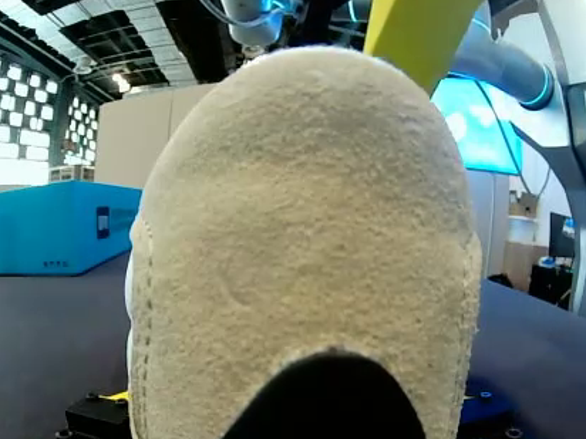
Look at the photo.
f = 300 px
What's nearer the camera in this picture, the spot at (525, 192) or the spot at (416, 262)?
The spot at (416, 262)
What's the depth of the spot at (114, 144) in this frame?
228 cm
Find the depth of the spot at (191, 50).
469 cm
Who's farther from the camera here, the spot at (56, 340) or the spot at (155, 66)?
The spot at (155, 66)
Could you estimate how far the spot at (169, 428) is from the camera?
5 cm
